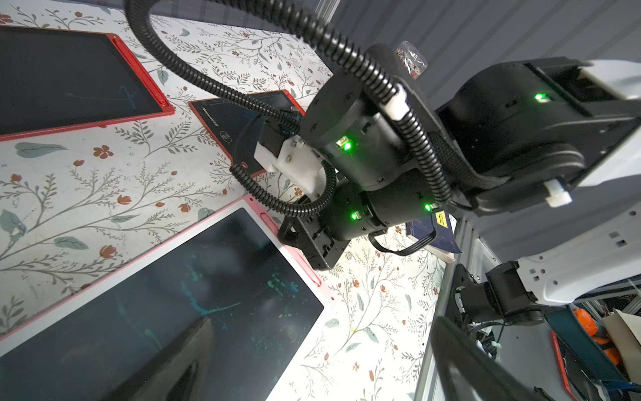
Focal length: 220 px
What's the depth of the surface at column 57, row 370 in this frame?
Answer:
16.2 centimetres.
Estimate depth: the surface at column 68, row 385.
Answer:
It's roughly 16.1 centimetres from the lens.
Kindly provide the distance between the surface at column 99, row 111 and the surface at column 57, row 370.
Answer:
About 24.5 centimetres apart.
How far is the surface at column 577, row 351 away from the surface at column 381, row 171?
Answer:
They're about 92.5 centimetres apart.
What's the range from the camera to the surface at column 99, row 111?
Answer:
Somewhere near 26.3 centimetres.
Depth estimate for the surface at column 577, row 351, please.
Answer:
I'd say 61.9 centimetres.
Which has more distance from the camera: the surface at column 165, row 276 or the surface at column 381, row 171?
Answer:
The surface at column 165, row 276 is further.
